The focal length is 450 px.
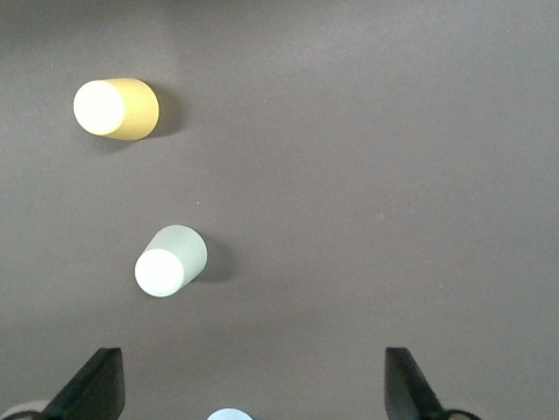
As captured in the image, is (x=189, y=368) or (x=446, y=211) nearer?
(x=446, y=211)

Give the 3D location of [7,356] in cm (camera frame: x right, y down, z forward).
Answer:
(-38.5, 20.8, 62.4)

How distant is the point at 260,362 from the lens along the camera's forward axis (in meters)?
0.615

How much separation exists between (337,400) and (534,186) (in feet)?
1.257

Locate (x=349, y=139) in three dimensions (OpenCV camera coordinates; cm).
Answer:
(8.6, -8.7, 55.4)

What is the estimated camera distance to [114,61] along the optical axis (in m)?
0.544

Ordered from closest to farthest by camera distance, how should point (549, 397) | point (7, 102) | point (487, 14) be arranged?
point (487, 14) < point (7, 102) < point (549, 397)

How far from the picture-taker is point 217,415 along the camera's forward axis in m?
0.622

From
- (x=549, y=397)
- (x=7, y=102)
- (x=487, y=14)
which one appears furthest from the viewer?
(x=549, y=397)

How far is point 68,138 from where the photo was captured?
22.18 inches

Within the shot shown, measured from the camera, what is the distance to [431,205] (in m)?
0.566

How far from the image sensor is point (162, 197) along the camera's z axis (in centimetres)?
57.5

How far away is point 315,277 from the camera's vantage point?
0.589 meters

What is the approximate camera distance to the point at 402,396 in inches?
5.05

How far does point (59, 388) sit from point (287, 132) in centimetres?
48.2

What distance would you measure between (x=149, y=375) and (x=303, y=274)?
0.261 meters

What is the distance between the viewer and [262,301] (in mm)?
598

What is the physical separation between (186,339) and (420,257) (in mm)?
333

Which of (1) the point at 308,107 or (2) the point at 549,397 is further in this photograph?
(2) the point at 549,397

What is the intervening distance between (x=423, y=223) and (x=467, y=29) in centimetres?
23.8

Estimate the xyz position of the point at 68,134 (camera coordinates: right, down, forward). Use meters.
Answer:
(-0.268, -0.096, 0.563)

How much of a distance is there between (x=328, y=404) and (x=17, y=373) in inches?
17.42

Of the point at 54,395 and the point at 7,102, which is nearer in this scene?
the point at 7,102
